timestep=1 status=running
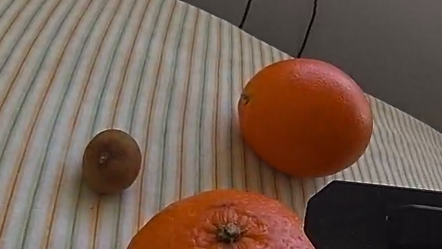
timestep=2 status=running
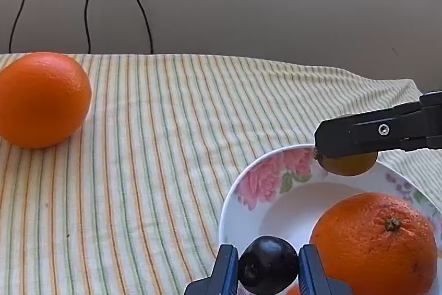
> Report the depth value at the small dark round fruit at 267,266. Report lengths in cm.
10.4
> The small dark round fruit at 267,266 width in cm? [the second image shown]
2.0
